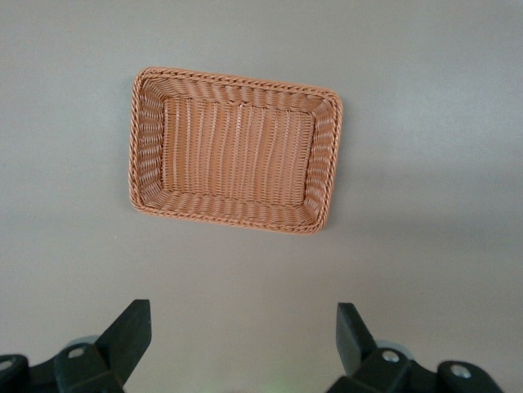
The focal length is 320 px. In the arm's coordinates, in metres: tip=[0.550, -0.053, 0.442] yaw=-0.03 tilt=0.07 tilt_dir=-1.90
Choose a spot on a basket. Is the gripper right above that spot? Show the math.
Basket: pixel (234, 151)
Going straight down, the gripper lands at: (263, 197)
Gap right in the image: about -0.051 m
Gap up in the image: about 0.088 m
Image right, in the arm's axes = (cos(yaw), sin(yaw)) = (cos(-0.03), sin(-0.03)) = (1.000, -0.030)
Image up, in the arm's axes = (-sin(yaw), cos(yaw)) = (0.030, 1.000)
Move = gap right * image right + gap up * image up = -0.051 * (1.000, -0.030) + 0.088 * (0.030, 1.000) = (-0.048, 0.090) m
Goal = tip + move = (0.550, -0.053) + (-0.048, 0.090) = (0.502, 0.037) m
Distance to move = sqrt((-0.048)^2 + 0.090^2) = 0.102 m
Lined up (within 0.02 m)? 0.102 >= 0.02, so no
